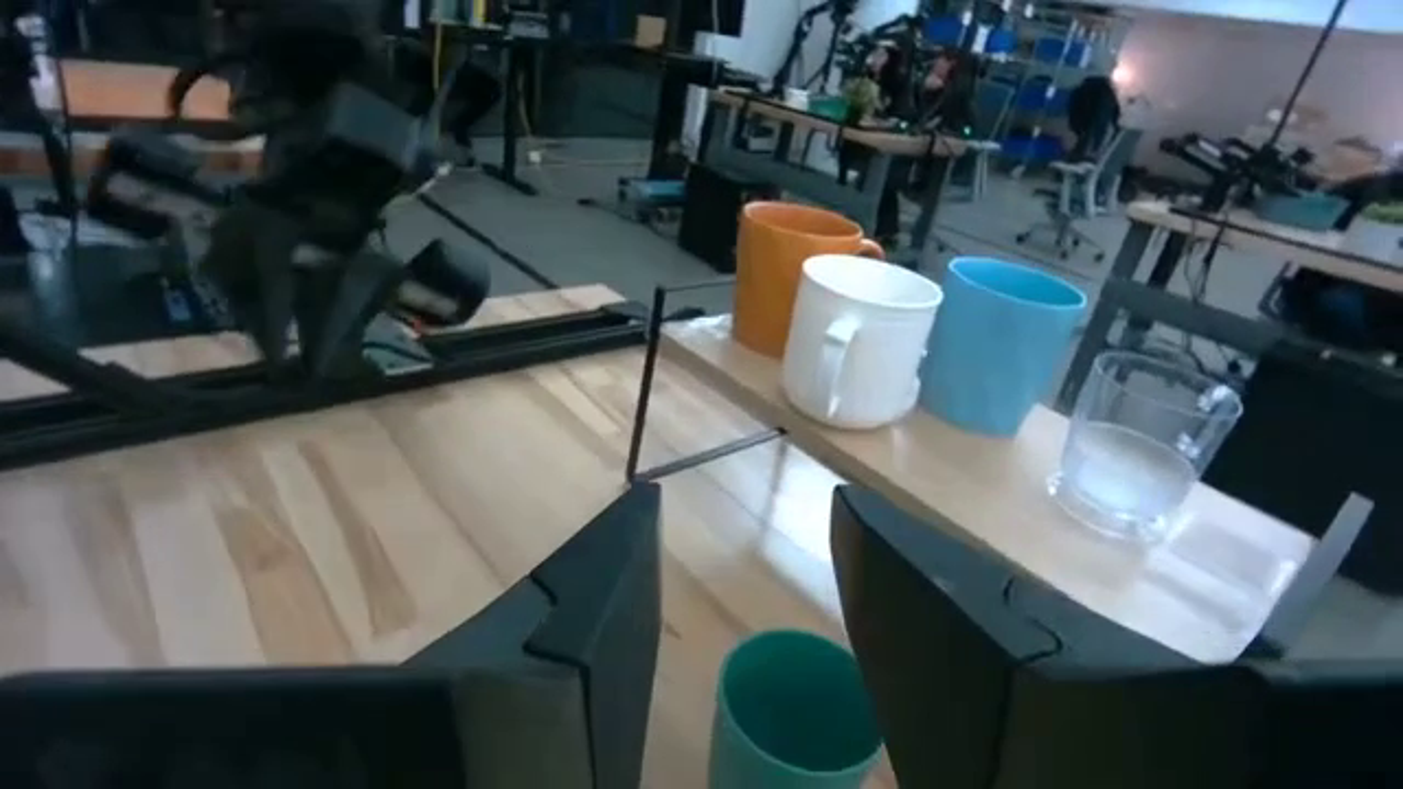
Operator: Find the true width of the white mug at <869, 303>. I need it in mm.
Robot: 82 mm
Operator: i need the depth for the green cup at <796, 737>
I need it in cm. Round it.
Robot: About 37 cm from the camera.
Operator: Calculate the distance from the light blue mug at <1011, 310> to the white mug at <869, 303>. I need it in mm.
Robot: Looks like 94 mm.
